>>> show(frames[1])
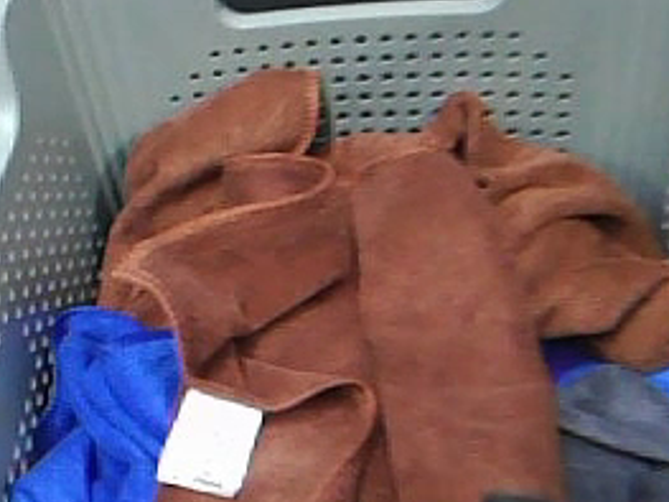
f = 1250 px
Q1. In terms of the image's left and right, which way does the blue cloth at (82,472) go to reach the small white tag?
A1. right

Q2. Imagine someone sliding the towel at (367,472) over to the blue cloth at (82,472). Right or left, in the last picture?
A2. left

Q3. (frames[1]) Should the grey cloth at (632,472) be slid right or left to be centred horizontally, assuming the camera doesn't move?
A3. left

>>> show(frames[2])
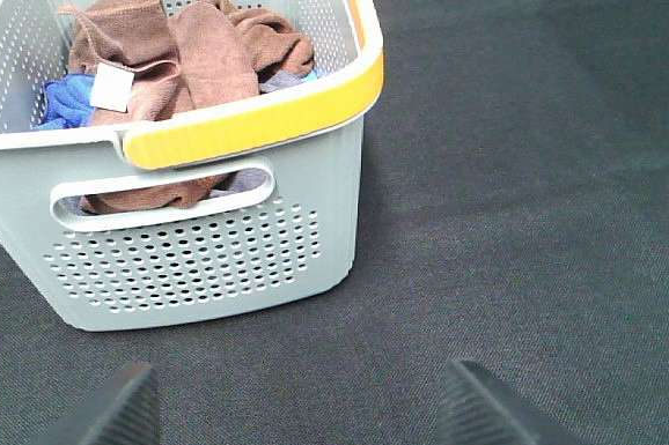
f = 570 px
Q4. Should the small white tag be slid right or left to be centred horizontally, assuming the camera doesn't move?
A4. right

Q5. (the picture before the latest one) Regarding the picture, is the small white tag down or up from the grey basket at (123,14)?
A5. down

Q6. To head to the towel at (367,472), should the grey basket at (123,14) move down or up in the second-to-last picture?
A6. down

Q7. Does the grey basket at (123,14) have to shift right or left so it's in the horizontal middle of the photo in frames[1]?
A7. right

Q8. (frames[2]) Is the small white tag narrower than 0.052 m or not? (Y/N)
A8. Y.

